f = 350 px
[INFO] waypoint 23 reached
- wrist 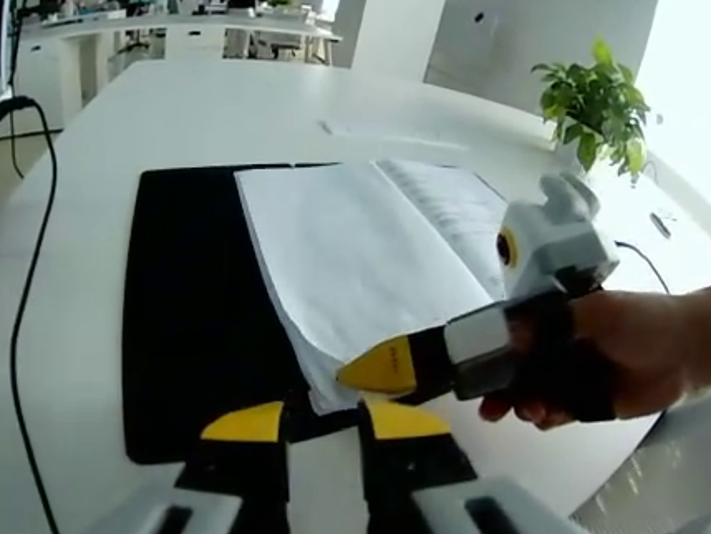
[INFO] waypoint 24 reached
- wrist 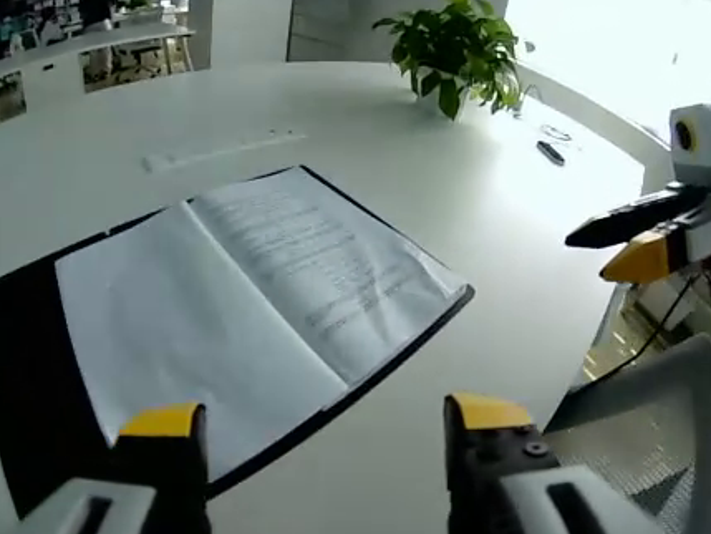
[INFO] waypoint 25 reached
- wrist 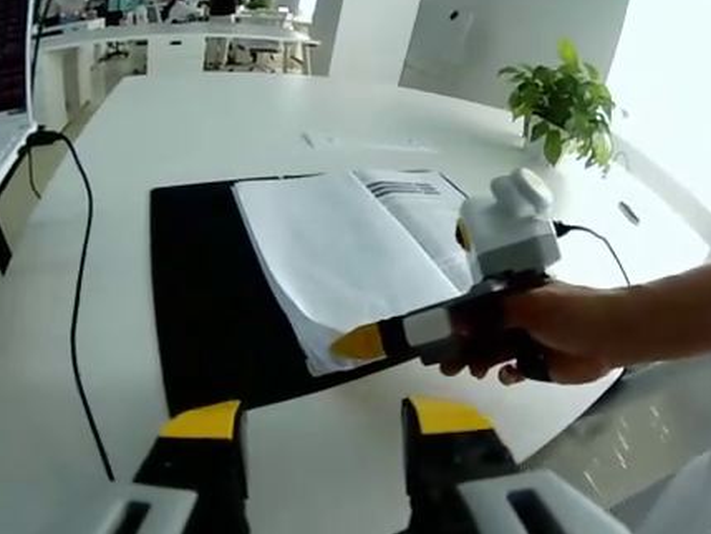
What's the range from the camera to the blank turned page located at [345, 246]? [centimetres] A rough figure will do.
40 centimetres from the camera.
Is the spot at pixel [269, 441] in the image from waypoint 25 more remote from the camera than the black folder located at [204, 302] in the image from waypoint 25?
No.
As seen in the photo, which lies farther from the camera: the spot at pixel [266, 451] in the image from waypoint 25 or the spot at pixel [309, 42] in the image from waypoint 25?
The spot at pixel [309, 42] in the image from waypoint 25 is farther.
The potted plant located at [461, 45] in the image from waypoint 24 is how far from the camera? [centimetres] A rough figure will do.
Maybe 68 centimetres.
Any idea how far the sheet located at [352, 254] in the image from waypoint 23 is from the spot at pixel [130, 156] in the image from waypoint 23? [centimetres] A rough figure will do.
Roughly 31 centimetres.
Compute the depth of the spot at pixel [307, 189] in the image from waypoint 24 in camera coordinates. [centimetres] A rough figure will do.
46 centimetres, roughly.
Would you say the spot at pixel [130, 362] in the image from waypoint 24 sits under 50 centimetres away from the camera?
Yes.
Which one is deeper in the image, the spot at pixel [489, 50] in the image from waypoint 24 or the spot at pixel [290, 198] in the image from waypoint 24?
The spot at pixel [489, 50] in the image from waypoint 24, by depth.
